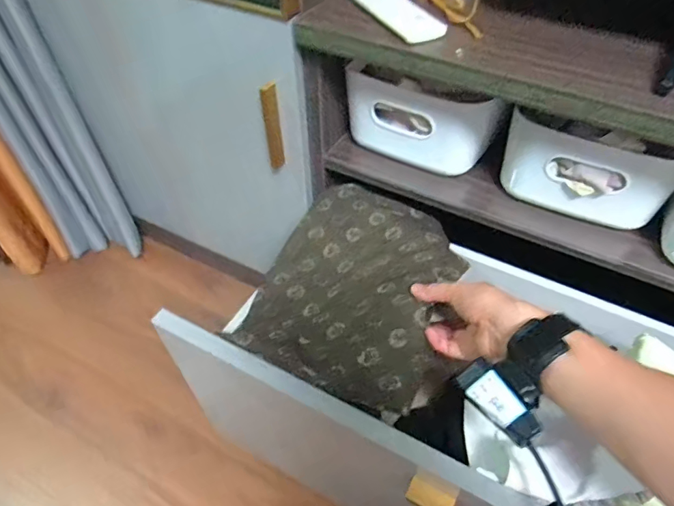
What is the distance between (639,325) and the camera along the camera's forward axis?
1.820 ft

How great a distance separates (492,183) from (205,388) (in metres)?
0.533

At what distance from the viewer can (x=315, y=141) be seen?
2.159 feet

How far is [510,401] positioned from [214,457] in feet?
1.893

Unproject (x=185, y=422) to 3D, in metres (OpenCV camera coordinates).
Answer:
(-0.258, 0.289, 0.810)

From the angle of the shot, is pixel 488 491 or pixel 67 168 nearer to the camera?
pixel 488 491

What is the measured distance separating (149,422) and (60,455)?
0.466 ft

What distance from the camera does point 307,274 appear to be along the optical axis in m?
0.601

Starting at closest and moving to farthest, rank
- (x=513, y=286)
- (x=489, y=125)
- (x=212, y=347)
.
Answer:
1. (x=212, y=347)
2. (x=489, y=125)
3. (x=513, y=286)

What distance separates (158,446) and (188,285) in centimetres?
33.2

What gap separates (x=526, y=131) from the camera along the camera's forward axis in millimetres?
533

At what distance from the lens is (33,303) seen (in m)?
1.017

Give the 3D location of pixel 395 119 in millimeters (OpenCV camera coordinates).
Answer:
(75, -170, 603)

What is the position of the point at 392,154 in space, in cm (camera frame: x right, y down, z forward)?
(7.7, -13.5, 64.9)

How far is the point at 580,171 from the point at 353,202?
0.278 meters

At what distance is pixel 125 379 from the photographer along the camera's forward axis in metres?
0.871

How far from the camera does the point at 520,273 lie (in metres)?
0.614

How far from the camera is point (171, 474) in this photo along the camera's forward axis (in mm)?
755

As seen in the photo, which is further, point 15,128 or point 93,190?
point 93,190

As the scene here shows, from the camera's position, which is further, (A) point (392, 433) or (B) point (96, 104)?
(B) point (96, 104)

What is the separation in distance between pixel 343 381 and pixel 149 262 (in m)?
0.772

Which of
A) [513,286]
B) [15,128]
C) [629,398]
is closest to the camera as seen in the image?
[629,398]

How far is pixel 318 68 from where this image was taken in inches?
22.88
